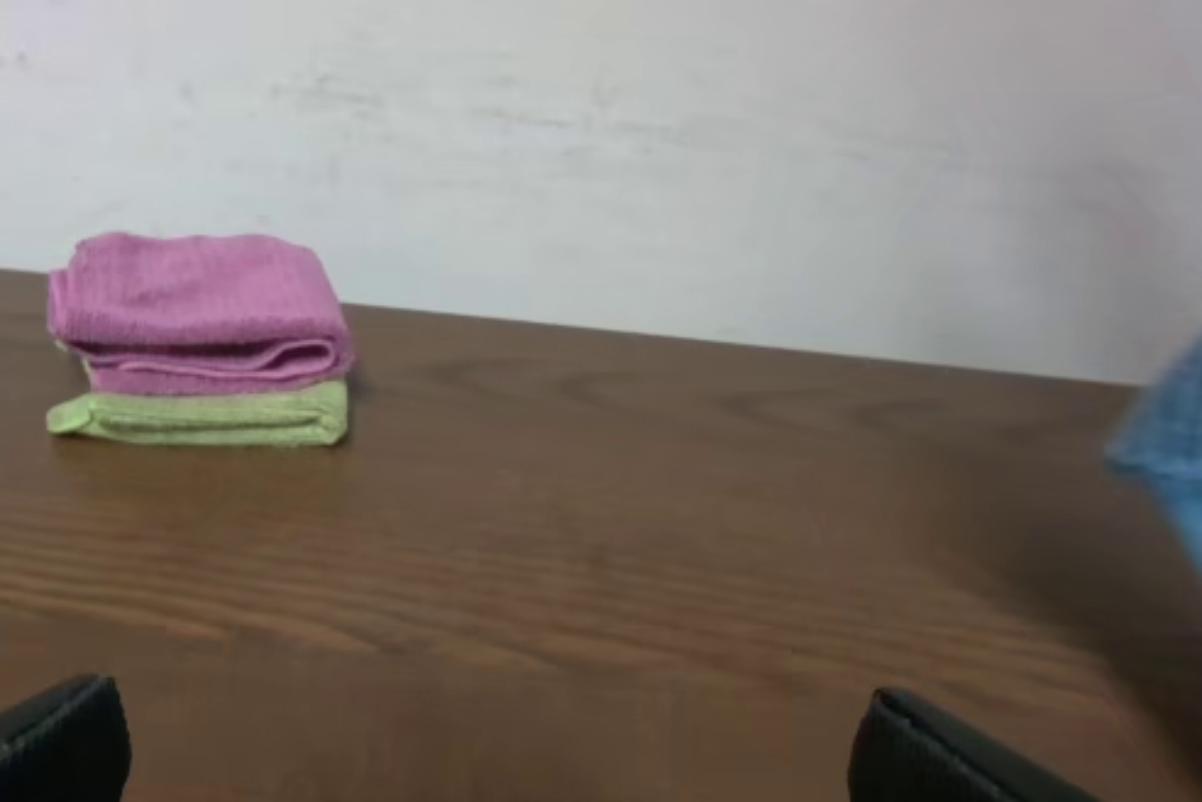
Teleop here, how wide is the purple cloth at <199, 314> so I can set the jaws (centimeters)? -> 15.0 centimeters
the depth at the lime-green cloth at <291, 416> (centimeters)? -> 43.9 centimeters
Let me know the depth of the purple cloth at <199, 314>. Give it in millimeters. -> 431 millimeters
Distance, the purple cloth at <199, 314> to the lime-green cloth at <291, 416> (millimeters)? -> 75 millimeters
